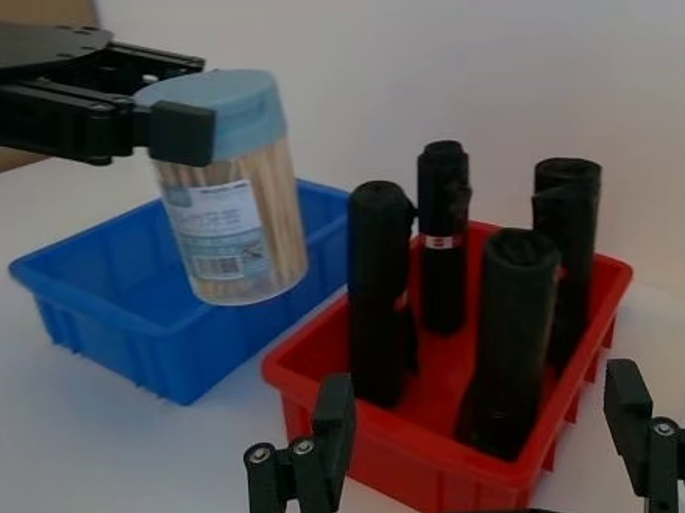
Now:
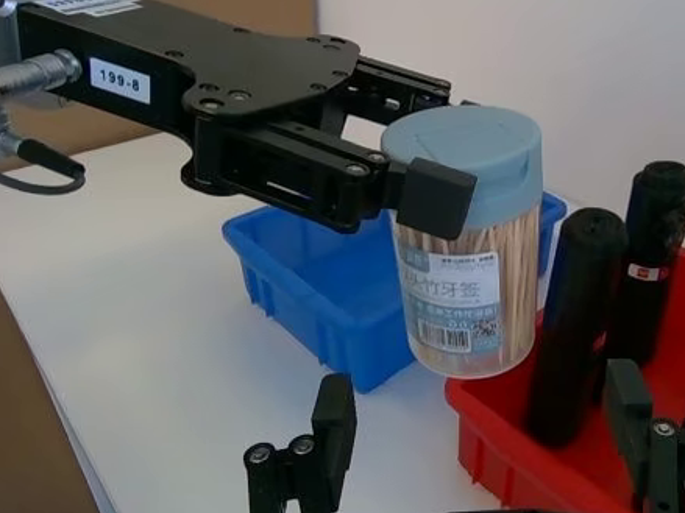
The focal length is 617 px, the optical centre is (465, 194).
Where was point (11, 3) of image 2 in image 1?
out of view
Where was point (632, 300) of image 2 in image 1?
[436, 273]
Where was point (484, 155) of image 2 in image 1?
[222, 95]
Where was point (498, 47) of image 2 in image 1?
[295, 68]
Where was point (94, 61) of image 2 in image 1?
out of view
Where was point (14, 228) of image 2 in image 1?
out of view
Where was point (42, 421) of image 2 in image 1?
out of view
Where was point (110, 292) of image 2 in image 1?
out of view
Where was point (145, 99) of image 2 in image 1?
out of view
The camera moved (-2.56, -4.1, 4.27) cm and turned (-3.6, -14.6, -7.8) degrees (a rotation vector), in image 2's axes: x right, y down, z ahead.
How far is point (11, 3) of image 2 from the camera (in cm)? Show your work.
Match in image 1: out of view, so can't triangulate
Depth by eye ≈ 18.1 cm
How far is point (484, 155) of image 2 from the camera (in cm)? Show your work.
Match in image 1: (222, 95)
Lens distortion: small
With the camera's turn undone = (222, 95) rotated by (3.6, 14.6, 7.8) degrees = (405, 42)
Disparity in y = 42 − 155 = -113 px
Pixels from centre = 42 − 194 = -152 px
Depth = (focal length × move down − pixels from centre × move ahead) ÷ disparity = (617 × (-4.1) − (-152) × 4.27) ÷ (-113) = (-2529.7 − (-649.04)) ÷ (-113) = -1880.66 ÷ (-113) = 16.6 cm
